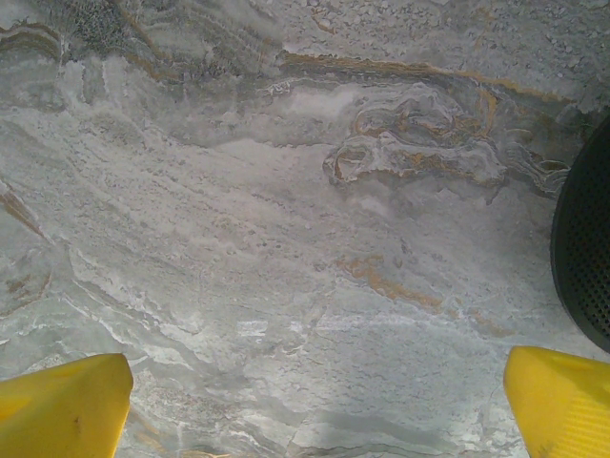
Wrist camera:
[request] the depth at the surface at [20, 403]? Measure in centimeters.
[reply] I'd say 7.1 centimeters.
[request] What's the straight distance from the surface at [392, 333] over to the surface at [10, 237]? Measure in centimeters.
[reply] Somewhere around 23.7 centimeters.
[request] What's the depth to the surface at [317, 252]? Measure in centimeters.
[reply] Roughly 22.4 centimeters.
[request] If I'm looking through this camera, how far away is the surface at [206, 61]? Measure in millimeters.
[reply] About 197 millimeters.
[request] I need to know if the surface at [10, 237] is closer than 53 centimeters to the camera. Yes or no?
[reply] Yes
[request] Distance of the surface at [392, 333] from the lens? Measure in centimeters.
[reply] It's about 23.8 centimeters away.
